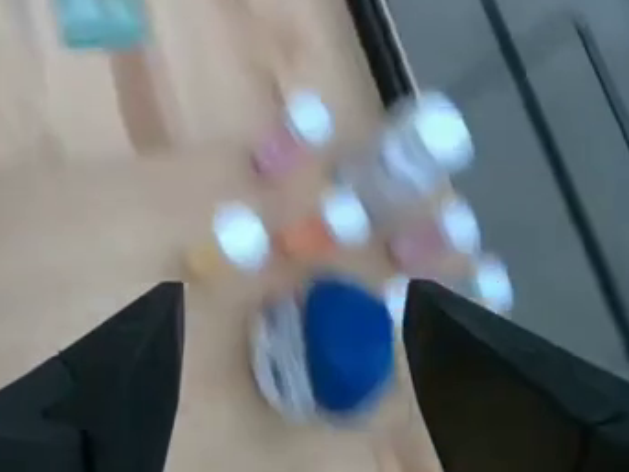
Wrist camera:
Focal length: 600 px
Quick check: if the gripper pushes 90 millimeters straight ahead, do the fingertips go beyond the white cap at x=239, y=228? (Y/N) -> N
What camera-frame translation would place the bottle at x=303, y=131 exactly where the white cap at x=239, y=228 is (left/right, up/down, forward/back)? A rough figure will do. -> left: 36 millimeters, then down: 53 millimeters, then back: 34 millimeters
